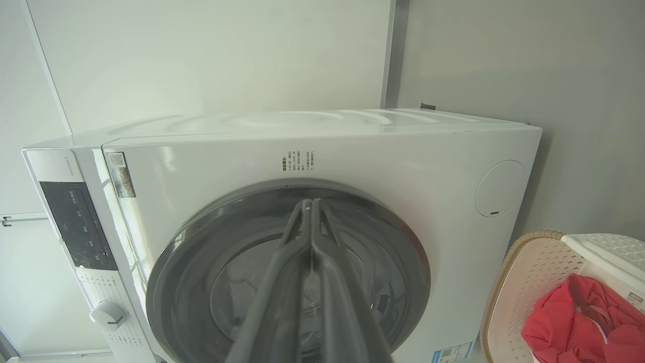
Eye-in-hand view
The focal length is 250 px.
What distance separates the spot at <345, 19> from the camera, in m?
It's about 0.846 meters away.
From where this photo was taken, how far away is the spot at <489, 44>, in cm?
About 56.5 centimeters from the camera.
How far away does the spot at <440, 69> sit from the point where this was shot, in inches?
Estimated at 29.9 inches.
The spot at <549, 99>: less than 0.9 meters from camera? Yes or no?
yes
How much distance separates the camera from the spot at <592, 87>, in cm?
I'd estimate 36.3 centimeters.
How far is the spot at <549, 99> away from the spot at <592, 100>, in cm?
It's about 7.7 centimeters.
